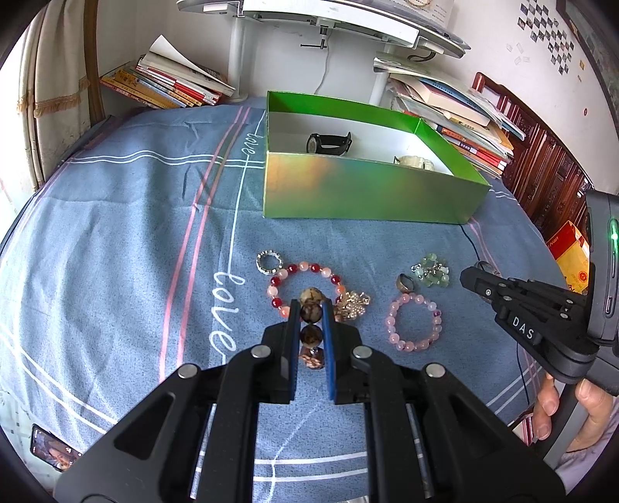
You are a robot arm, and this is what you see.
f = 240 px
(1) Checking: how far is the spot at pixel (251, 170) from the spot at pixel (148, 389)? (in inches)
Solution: roughly 10 inches
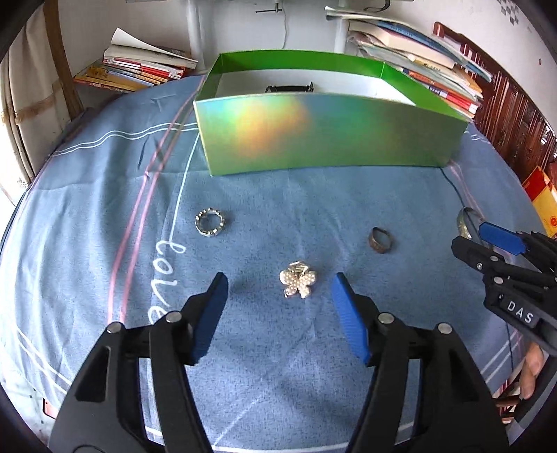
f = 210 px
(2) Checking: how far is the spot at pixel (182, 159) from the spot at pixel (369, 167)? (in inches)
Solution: roughly 7 inches
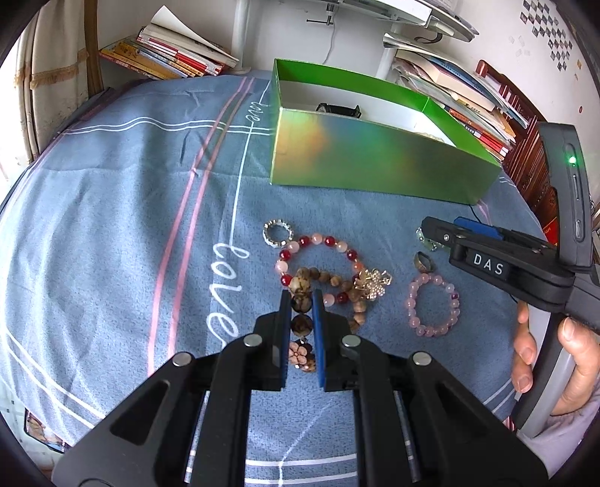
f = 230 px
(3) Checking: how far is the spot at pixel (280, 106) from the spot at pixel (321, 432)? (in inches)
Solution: roughly 8 inches
